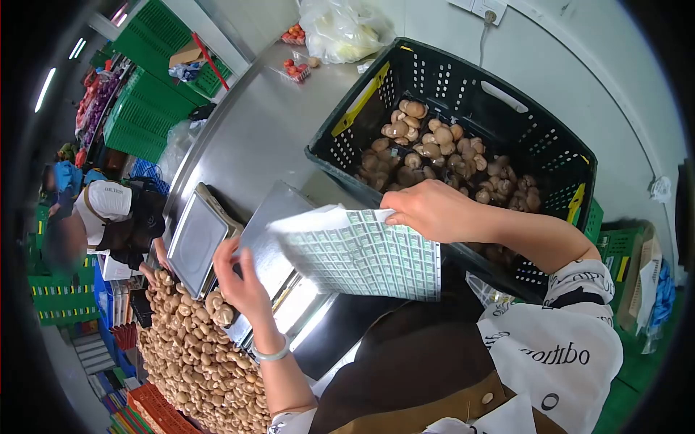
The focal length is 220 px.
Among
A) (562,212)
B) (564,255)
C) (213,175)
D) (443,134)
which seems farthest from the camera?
(213,175)

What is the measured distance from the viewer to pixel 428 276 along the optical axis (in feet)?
1.114

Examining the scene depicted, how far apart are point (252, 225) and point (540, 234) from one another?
0.572 metres

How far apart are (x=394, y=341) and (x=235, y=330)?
44.1 cm

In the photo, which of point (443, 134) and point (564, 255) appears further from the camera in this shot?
point (443, 134)

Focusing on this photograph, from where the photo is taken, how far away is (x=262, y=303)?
276mm

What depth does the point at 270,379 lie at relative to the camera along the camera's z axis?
11.11 inches

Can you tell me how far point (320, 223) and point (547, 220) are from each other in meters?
0.309

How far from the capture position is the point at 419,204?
0.789 feet

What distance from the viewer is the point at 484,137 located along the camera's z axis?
0.535 metres

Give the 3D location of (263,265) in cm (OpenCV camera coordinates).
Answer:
(-21.9, 12.0, 50.2)

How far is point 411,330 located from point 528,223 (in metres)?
0.263

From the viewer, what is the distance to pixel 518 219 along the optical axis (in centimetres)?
21.7

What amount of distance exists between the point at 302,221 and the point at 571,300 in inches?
15.42

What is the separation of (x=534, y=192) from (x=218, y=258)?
0.704 metres

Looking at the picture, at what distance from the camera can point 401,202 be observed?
251 millimetres

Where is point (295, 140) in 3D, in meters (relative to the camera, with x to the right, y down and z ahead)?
(-0.192, -0.253, 0.698)

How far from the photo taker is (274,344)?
0.942ft

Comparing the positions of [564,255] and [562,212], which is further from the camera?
[562,212]

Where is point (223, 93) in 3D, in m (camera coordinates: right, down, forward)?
(-0.775, -0.729, 1.013)

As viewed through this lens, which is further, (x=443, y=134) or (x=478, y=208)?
(x=443, y=134)

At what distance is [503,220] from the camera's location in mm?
221

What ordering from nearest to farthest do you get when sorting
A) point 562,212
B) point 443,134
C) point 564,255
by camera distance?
point 564,255 < point 562,212 < point 443,134
